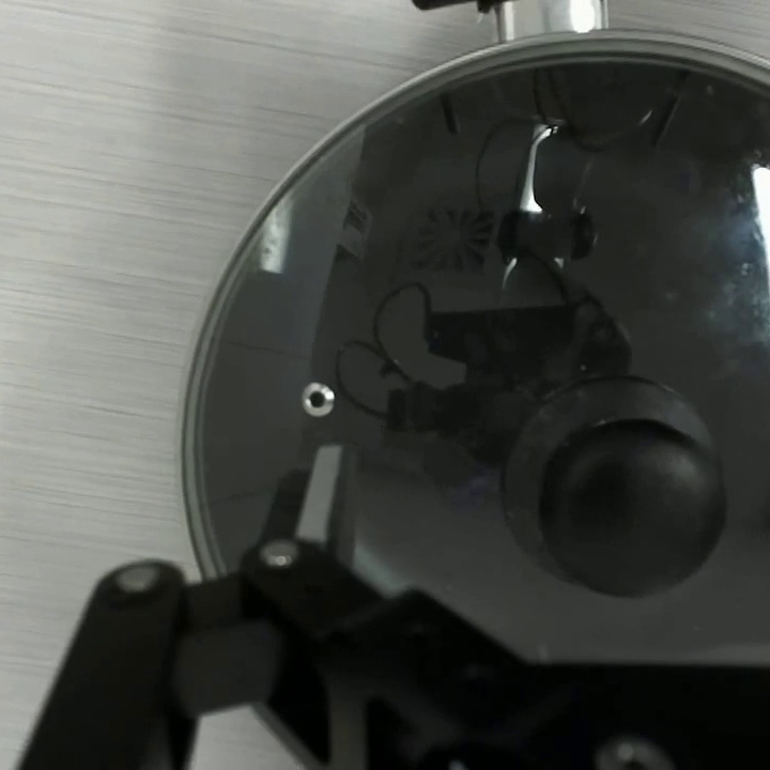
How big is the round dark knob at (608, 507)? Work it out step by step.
Real size ≈ 4.3 cm
Endpoints: (540, 507), (724, 507)
Apparent size = 724 - 540 = 184 px
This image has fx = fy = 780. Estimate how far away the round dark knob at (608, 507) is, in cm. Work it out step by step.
Distance from the camera = focal length · real size / apparent size = 780 · 4.3 / 184 = 18.2 cm
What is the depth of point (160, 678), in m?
0.091
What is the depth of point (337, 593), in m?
0.107
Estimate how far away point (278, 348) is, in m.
0.240
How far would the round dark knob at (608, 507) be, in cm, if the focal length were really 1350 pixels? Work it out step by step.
Distance from the camera = focal length · real size / apparent size = 1350 · 4.3 / 184 = 31.5 cm
